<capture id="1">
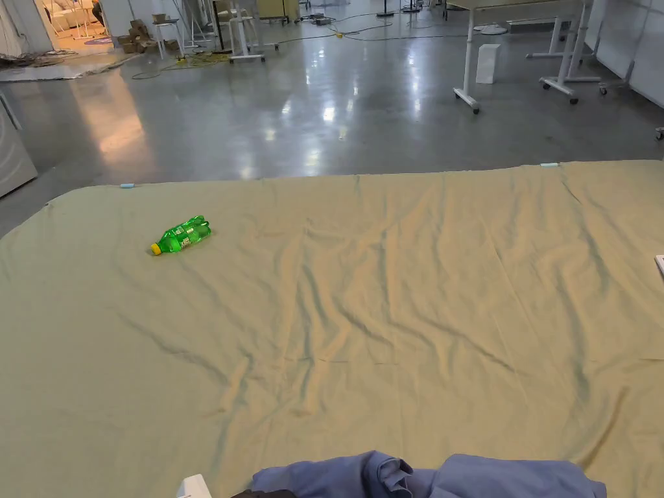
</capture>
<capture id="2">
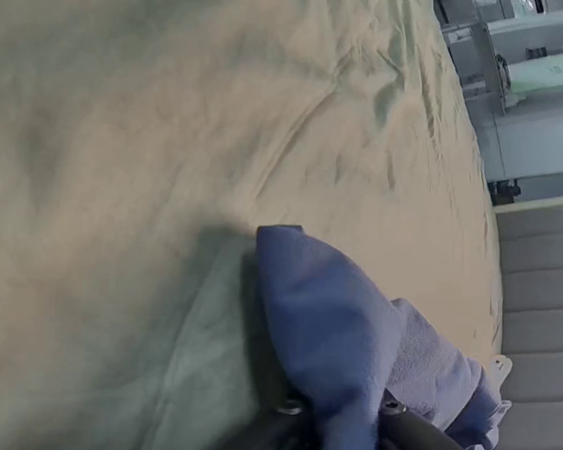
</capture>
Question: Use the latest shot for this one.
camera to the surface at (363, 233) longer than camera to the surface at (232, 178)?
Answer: Yes.

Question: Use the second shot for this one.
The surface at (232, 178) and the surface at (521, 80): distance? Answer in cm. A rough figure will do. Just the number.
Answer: 436

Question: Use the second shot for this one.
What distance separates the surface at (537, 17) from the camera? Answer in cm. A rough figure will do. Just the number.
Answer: 376

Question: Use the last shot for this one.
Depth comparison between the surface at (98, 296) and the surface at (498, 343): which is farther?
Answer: surface at (498, 343)

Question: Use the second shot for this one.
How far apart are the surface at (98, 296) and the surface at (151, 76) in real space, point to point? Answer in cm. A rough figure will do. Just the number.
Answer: 7

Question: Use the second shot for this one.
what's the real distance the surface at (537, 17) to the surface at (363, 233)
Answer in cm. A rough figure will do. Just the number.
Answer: 661

